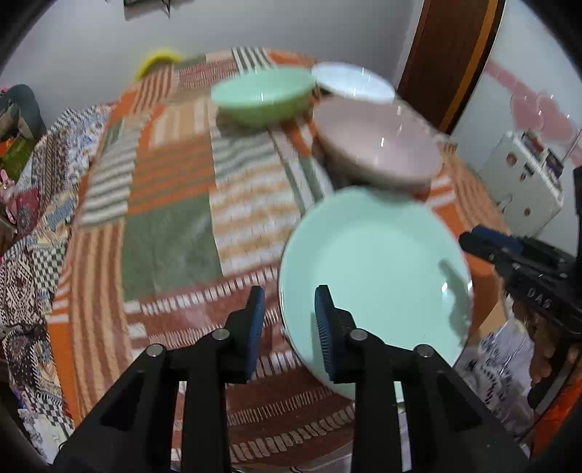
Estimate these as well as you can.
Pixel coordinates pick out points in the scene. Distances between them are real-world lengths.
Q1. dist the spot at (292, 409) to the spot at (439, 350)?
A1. 5.4 inches

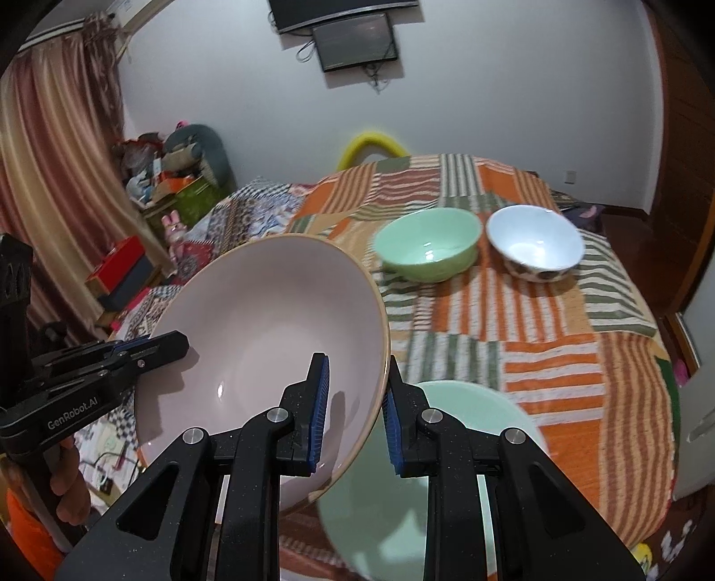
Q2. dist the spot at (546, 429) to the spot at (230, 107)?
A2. 75.2 inches

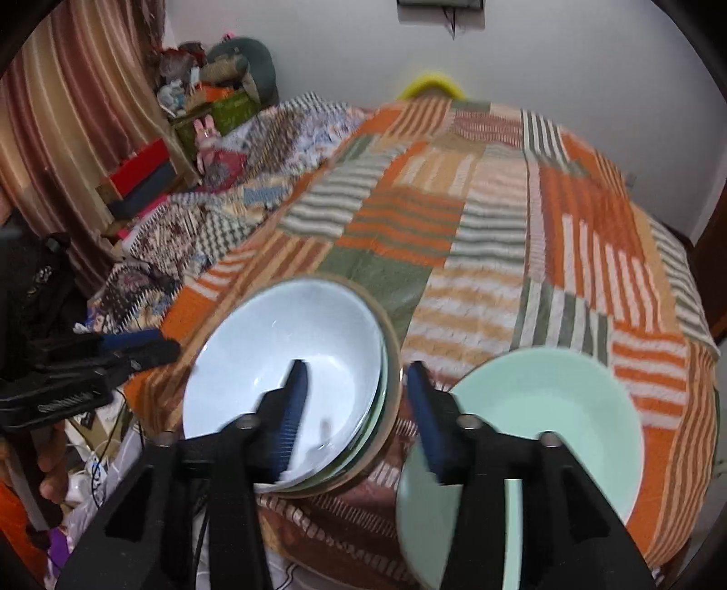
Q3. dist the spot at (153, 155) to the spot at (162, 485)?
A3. 43.2 inches

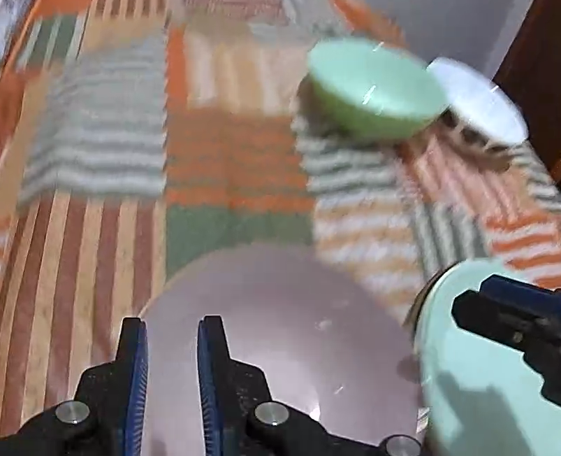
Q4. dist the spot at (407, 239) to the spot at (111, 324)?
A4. 8.9 inches

